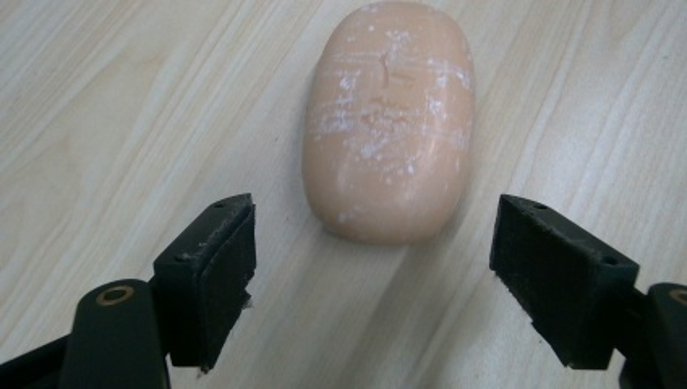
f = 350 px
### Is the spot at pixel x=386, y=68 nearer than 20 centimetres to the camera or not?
yes

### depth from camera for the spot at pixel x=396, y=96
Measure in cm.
11.4 centimetres

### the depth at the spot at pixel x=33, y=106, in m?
0.154 metres

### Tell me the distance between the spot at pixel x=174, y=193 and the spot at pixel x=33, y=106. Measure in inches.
3.1 inches

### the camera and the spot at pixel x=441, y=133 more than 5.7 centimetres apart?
yes

